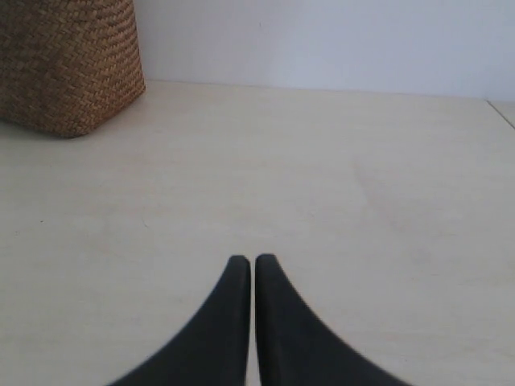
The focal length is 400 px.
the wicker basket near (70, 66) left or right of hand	left
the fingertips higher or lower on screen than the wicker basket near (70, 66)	lower
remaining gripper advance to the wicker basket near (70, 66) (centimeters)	37.6
